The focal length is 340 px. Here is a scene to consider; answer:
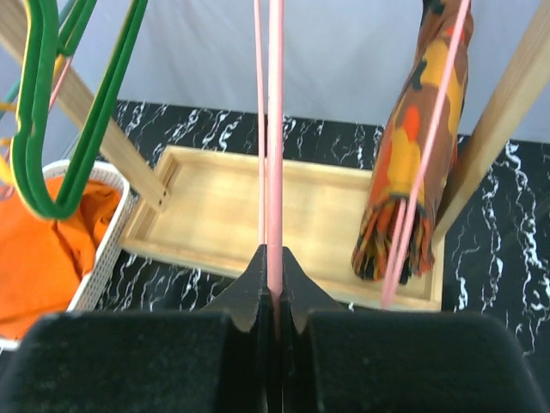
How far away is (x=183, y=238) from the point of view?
667 millimetres

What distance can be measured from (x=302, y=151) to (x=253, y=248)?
245mm

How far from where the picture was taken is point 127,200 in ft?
2.08

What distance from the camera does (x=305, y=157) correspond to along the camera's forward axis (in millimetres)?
732

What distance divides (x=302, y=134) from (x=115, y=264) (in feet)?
1.57

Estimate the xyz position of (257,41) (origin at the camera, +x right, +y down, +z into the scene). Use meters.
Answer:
(-0.039, -0.312, 0.620)

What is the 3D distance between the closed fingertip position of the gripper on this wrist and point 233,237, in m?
0.51

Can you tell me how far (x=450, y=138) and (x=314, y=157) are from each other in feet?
1.44

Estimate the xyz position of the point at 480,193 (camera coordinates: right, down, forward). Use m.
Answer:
(0.384, -0.032, 0.633)

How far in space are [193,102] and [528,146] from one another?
2.460ft

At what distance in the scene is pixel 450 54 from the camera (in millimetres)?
324

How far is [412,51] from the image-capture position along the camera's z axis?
1.881 ft

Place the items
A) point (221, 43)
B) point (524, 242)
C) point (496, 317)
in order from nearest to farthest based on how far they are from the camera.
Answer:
point (496, 317) → point (524, 242) → point (221, 43)

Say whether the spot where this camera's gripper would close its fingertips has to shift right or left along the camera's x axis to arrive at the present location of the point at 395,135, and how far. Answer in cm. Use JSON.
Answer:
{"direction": "right", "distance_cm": 10.8}

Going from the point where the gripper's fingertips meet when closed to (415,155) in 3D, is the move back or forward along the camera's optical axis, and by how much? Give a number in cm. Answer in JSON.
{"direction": "forward", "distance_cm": 13.0}

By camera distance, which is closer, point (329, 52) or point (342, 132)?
point (329, 52)

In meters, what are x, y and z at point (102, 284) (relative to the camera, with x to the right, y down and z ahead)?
(-0.327, 0.138, 0.621)

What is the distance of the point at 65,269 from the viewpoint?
0.57 m

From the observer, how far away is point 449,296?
551 mm

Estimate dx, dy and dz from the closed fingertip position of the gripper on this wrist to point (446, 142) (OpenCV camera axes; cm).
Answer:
(14.8, -7.8, 14.1)

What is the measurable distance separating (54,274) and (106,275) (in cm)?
8.4

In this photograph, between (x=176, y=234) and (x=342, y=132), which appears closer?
(x=176, y=234)

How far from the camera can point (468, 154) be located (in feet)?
1.19

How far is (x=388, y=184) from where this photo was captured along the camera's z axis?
270 millimetres

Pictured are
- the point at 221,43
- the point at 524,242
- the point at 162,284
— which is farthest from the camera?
the point at 221,43

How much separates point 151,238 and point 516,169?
0.73 metres
